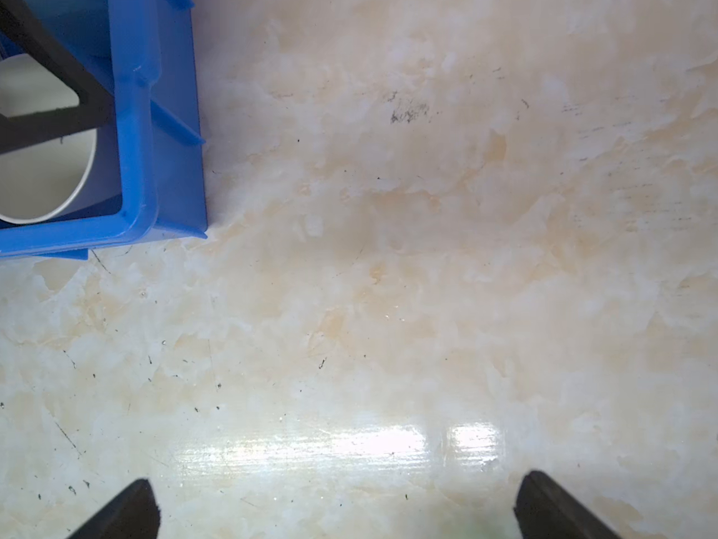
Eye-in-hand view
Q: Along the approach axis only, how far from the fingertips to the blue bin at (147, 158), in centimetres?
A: 14.3
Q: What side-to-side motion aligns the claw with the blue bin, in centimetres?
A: left: 9.8
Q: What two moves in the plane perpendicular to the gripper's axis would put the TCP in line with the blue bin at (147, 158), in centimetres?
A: left: 9.8, then up: 5.4
